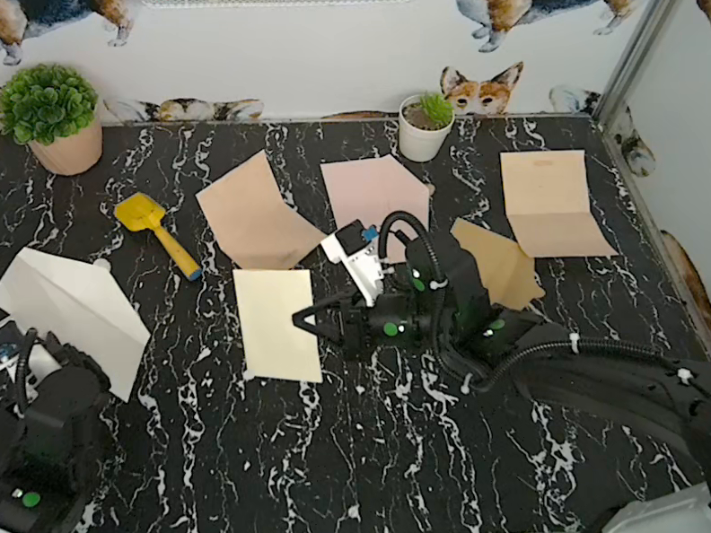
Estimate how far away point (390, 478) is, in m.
0.842
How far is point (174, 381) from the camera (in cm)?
92.7
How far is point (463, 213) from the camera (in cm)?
111.2
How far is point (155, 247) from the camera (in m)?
1.062
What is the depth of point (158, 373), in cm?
93.2
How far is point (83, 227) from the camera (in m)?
1.099
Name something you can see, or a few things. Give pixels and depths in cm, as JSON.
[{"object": "green plant in terracotta pot", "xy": [49, 109], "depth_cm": 103.6}, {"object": "yellow toy shovel", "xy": [140, 212], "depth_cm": 108.9}, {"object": "small plant in white pot", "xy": [425, 118], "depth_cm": 113.1}]
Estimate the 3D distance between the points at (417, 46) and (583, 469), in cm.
69.2
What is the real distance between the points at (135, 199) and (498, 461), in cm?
66.6
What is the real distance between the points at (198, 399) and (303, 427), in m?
0.146
